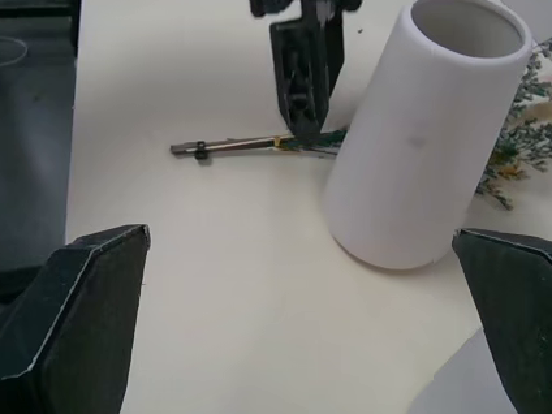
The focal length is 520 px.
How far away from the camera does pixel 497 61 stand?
0.681ft

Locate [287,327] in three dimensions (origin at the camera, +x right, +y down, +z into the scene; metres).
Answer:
(0.006, 0.064, 0.277)

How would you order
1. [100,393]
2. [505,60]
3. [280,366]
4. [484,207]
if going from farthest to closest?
[484,207] > [280,366] > [505,60] > [100,393]

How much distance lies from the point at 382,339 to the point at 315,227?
0.255ft

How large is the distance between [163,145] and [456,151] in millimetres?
193

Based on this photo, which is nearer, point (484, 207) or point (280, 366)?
point (280, 366)

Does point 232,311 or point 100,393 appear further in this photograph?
point 232,311

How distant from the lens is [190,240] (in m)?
0.303

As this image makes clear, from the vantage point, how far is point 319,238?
31.4 cm

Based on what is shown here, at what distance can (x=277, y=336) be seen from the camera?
0.896ft

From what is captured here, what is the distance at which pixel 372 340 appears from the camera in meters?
0.279

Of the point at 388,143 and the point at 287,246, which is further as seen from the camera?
the point at 287,246

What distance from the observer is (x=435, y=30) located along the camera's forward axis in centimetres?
23.8

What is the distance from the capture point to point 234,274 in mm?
292

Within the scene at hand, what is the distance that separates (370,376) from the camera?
0.874 feet

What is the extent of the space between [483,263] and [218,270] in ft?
0.696

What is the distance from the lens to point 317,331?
0.913ft

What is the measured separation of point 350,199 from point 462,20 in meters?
0.104

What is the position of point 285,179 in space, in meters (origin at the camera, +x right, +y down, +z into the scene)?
(0.006, -0.019, 0.340)

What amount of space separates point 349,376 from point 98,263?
0.708 feet

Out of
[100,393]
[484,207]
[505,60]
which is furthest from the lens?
[484,207]

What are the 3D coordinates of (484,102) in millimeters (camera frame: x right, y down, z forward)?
(89, -45, 220)

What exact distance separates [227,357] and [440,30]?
190 millimetres
